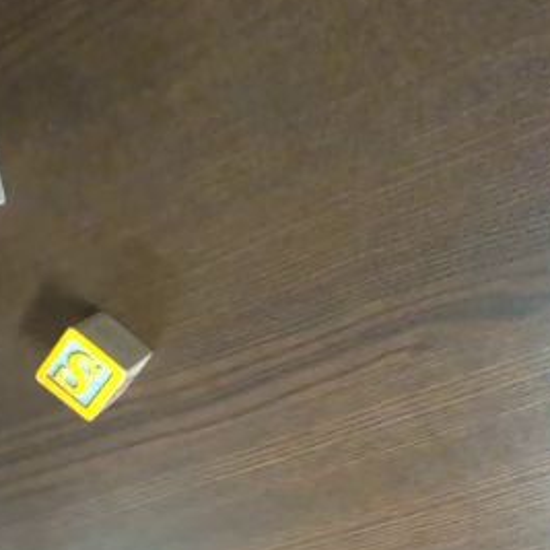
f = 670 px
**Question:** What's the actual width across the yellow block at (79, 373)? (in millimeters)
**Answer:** about 31 millimeters

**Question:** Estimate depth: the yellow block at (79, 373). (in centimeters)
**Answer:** about 28.0 centimeters

